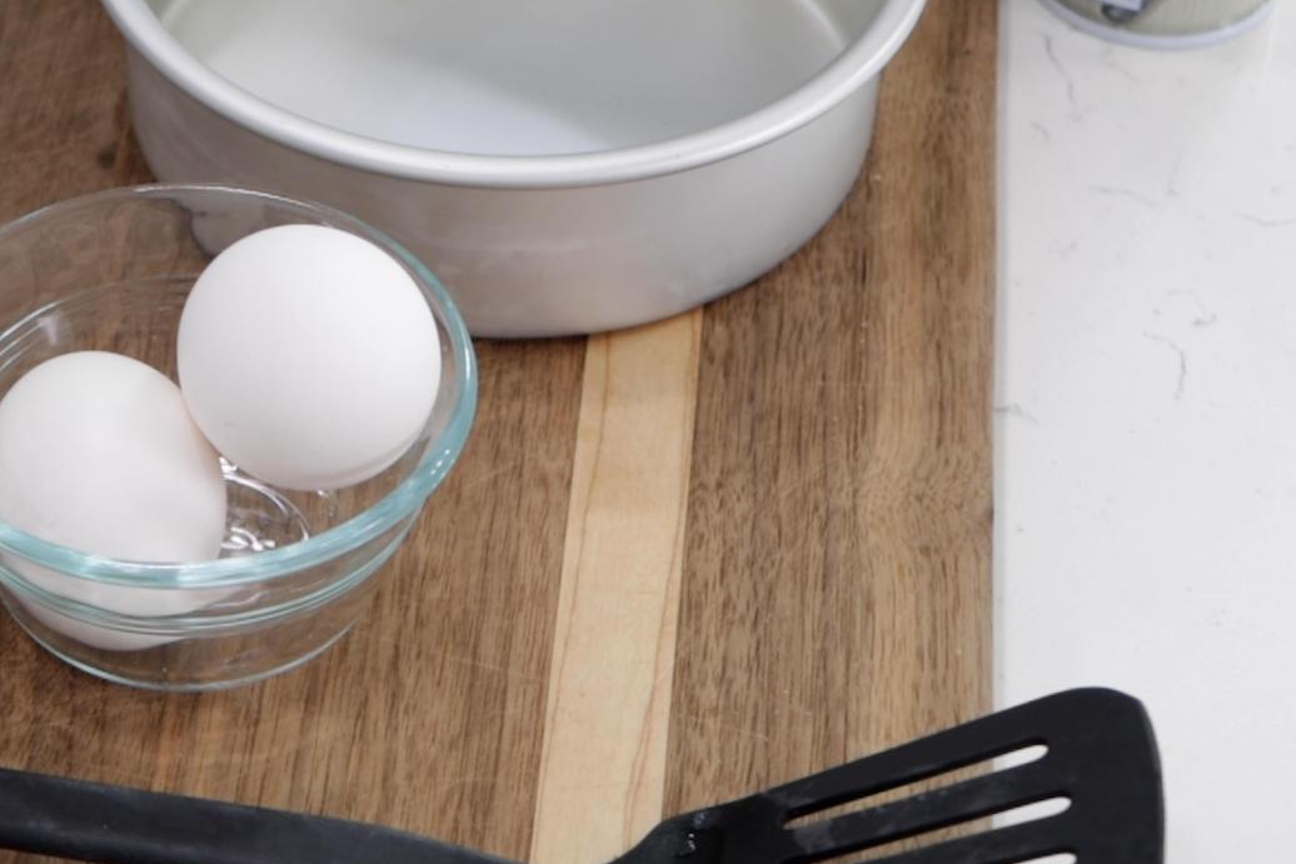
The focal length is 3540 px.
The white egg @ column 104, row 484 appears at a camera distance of 590 millimetres.
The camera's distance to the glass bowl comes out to 658 millimetres.
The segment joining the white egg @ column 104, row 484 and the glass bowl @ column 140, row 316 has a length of 73 millimetres.
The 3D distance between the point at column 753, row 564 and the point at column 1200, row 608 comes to 80 millimetres.
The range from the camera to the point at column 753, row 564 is 631 millimetres.
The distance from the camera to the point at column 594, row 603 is 625 millimetres.
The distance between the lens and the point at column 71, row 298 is 656 millimetres.
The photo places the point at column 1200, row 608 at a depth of 632 millimetres.
